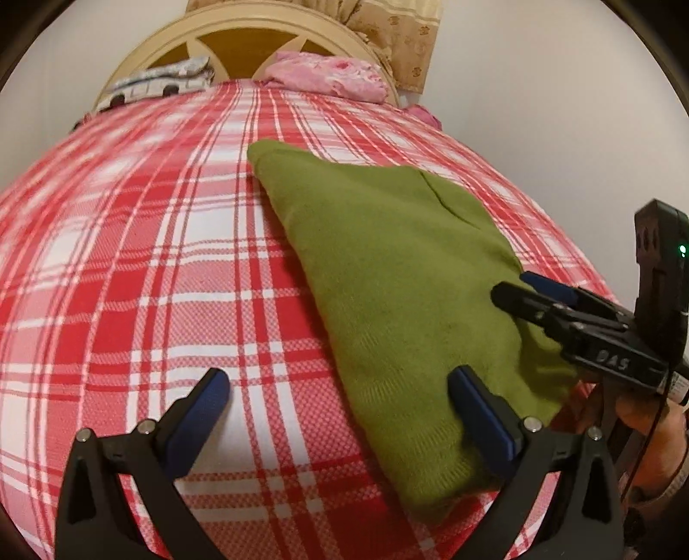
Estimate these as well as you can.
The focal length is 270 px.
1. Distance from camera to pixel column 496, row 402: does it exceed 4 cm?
yes
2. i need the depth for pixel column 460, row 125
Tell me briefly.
Roughly 154.2 cm from the viewpoint.
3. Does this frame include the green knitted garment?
yes
